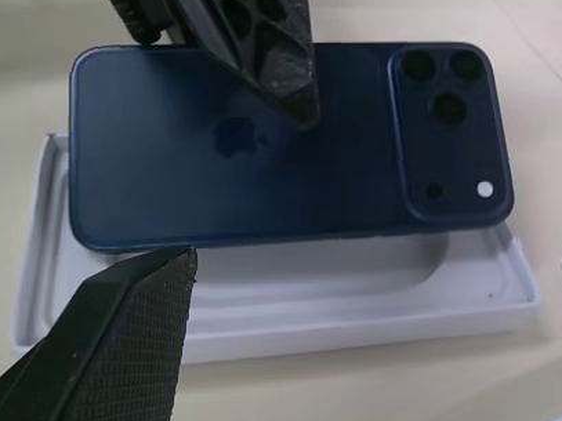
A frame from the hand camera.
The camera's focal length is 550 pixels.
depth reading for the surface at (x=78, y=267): 7.9 inches.
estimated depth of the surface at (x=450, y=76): 7.2 inches.
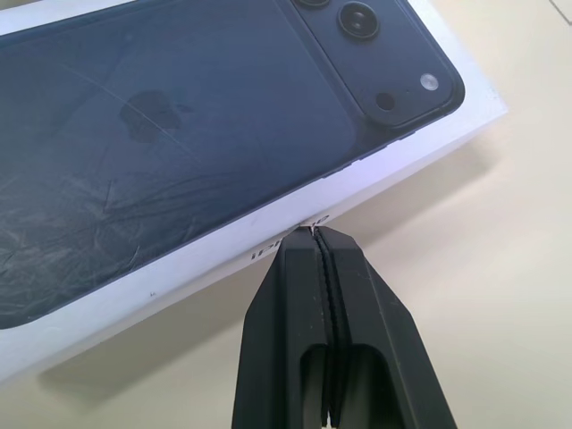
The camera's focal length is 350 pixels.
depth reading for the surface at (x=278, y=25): 4.4 inches.
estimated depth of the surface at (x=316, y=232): 3.6 inches.
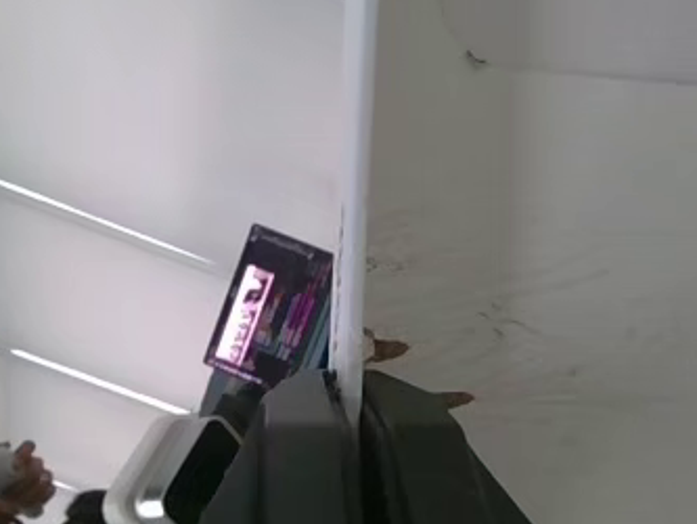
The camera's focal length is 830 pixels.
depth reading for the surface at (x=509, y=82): 5.2 inches.
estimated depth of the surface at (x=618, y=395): 5.0 inches.
